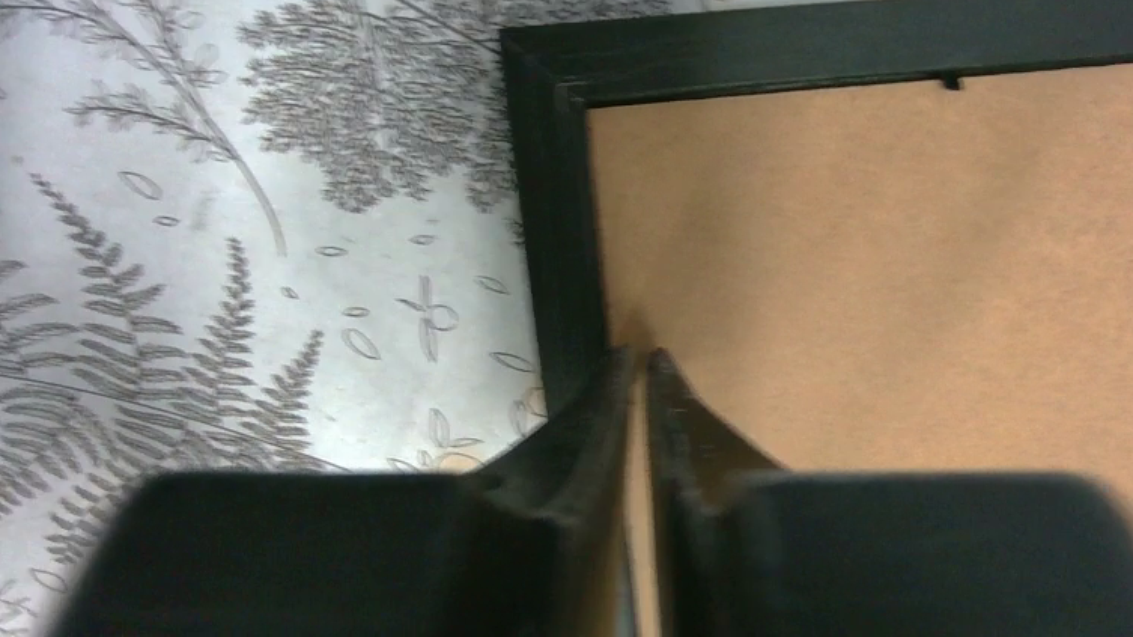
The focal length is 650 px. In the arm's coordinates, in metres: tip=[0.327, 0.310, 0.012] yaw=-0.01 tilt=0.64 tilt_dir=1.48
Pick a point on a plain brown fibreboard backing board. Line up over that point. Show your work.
Plain brown fibreboard backing board: pixel (945, 276)
Where the gripper would land: (634, 348)
Offset right in the image ≈ 0.074 m
Offset up in the image ≈ 0.018 m
Image right, in the arm's axes = (cos(yaw), sin(yaw)) = (cos(-0.01), sin(-0.01)) = (1.000, -0.010)
Image up, in the arm's axes = (-sin(yaw), cos(yaw)) = (0.010, 1.000)
Move = offset right × image right + offset up × image up = 0.074 × (1.000, -0.010) + 0.018 × (0.010, 1.000) = (0.074, 0.017) m
Target = tip + move = (0.327, 0.310) + (0.074, 0.017) = (0.401, 0.327) m
Distance to move = √(0.074² + 0.017²) = 0.076 m
Lined up already (within 0.02 m)? 0.076 ≥ 0.02, so no
